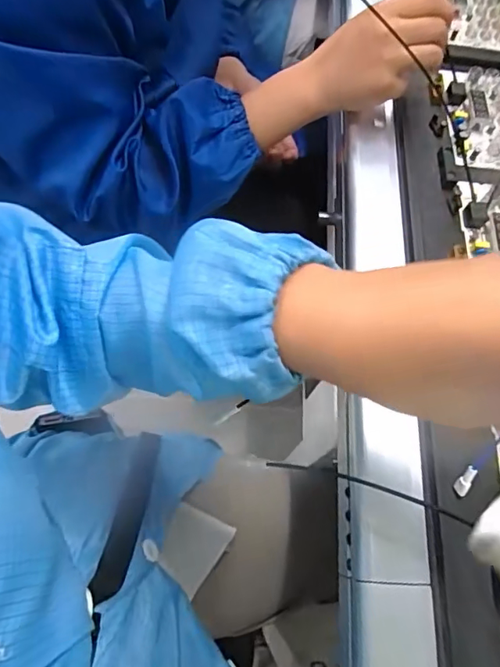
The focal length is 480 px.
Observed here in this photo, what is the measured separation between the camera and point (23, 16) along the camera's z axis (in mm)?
341

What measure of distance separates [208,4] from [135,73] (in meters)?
0.284

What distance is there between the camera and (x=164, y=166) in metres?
0.480

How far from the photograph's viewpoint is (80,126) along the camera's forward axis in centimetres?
41.7

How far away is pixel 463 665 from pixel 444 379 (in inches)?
9.27

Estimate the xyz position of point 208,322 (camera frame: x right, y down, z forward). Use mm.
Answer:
(-17, -5, 203)

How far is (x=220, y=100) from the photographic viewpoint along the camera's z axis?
0.466 metres

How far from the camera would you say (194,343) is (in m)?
0.198

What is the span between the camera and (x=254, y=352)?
20.2cm

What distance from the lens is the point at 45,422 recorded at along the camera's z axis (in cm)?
55.3

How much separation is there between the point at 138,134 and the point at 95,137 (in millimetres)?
48

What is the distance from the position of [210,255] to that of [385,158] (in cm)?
31.8

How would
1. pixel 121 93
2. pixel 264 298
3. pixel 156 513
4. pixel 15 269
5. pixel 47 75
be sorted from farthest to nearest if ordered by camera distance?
pixel 156 513 → pixel 121 93 → pixel 47 75 → pixel 15 269 → pixel 264 298

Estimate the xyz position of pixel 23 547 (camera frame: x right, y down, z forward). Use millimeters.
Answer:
(-106, 100, 236)

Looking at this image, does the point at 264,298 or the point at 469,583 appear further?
the point at 469,583

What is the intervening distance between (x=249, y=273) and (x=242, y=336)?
2.7 cm

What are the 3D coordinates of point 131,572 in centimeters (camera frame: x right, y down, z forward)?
(-9.6, 19.3, 40.5)

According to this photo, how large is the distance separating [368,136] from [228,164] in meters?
0.143

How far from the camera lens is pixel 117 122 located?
433 millimetres

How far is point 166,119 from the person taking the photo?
42.7 centimetres

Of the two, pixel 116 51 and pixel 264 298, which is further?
pixel 116 51

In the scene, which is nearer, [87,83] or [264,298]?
[264,298]

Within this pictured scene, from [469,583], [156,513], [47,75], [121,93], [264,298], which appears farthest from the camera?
[156,513]
